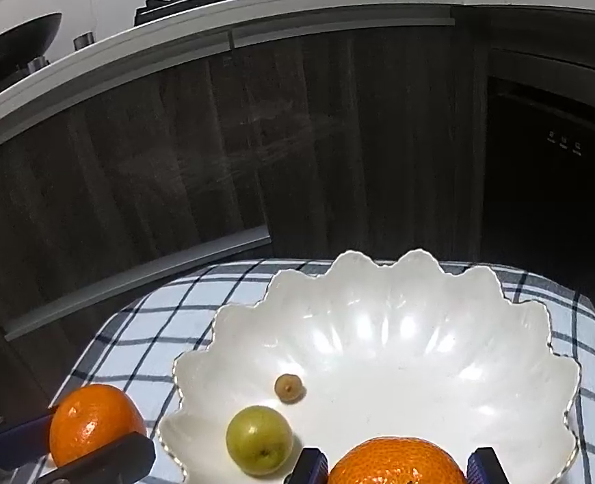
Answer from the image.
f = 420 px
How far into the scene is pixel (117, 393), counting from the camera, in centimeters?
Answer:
15.5
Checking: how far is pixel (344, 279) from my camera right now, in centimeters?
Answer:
37.5
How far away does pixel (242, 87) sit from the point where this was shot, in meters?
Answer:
0.625
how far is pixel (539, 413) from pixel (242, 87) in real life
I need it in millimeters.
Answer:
587
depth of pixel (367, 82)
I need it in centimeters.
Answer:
65.3
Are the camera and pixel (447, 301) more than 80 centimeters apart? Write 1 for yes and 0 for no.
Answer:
0
